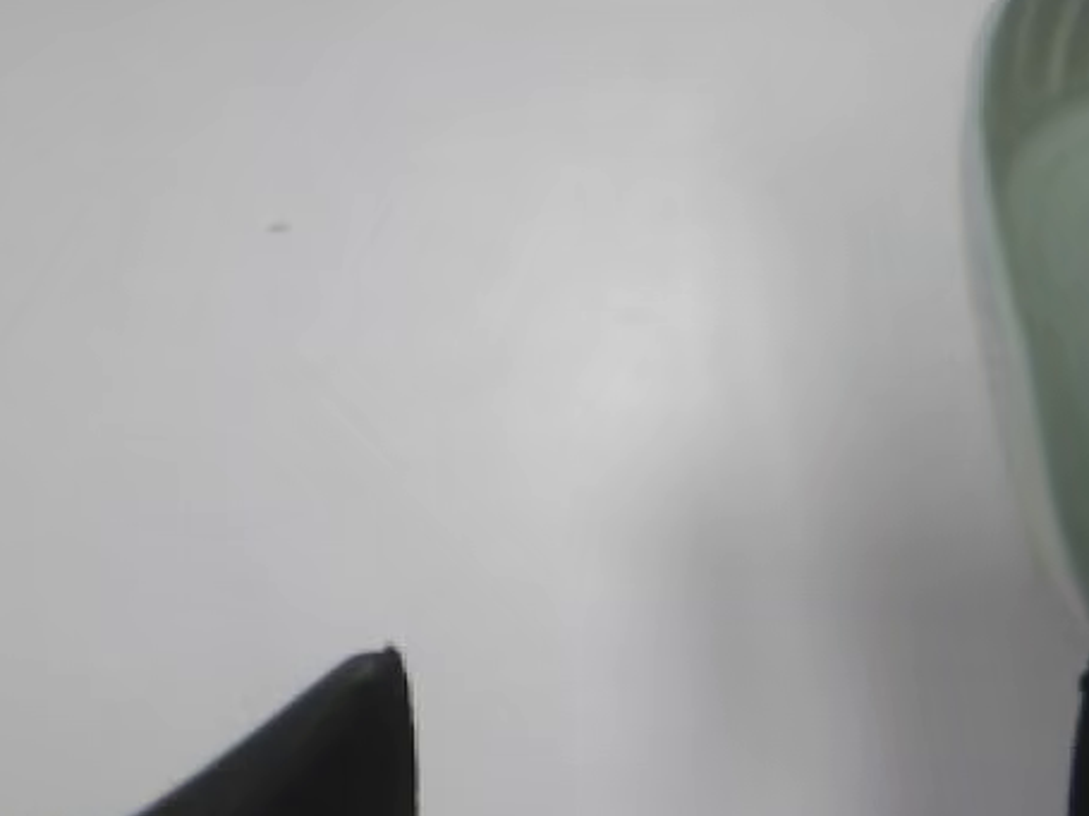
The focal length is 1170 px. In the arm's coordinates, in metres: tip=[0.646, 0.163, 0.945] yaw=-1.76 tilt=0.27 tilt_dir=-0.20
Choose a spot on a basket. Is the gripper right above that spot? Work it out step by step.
Basket: at (1073, 439)
Where the gripper would land: (723, 481)
Error right in the image ≈ 0.083 m
Error up in the image ≈ 0.012 m
Image right, in the arm's axes = (cos(yaw), sin(yaw)) = (cos(-1.76), sin(-1.76)) = (-0.188, -0.982)
Image up, in the arm's axes = (-sin(yaw), cos(yaw)) = (0.982, -0.188)
Move = error right × image right + error up × image up = 0.083 × (-0.188, -0.982) + 0.012 × (0.982, -0.188) = (-0.004, -0.084) m
Goal = tip + move = (0.646, 0.163) + (-0.004, -0.084) = (0.642, 0.079) m
Length of the move = √((-0.004)² + (-0.084)²) = 0.084 m
Lined up (within 0.02 m)? 0.084 ≥ 0.02, so no
